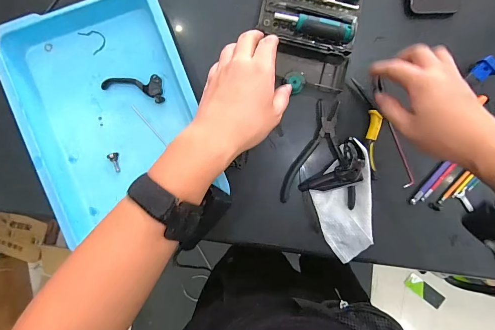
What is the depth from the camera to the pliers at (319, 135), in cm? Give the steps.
Edges: (322, 103), (280, 201)
True size across the view ≈ 15.4 cm
Apparent size = √((322 - 280)² + (201 - 103)²) = 107 px
Focal length ≈ 310 px
Depth = focal length × true size / apparent size = 310 × 15.4 / 107 = 44.6 cm
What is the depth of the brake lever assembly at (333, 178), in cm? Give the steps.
Edges: (302, 191), (356, 138)
True size across the view ≈ 10.6 cm
Apparent size = √((356 - 302)² + (191 - 138)²) = 76 px
Depth = focal length × true size / apparent size = 310 × 10.6 / 76 = 43.2 cm
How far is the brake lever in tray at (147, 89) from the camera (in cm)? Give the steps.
Edges: (101, 83), (165, 99)
True size across the view ≈ 9.2 cm
Apparent size = √((165 - 101)² + (99 - 83)²) = 66 px
Depth = focal length × true size / apparent size = 310 × 9.2 / 66 = 43.2 cm
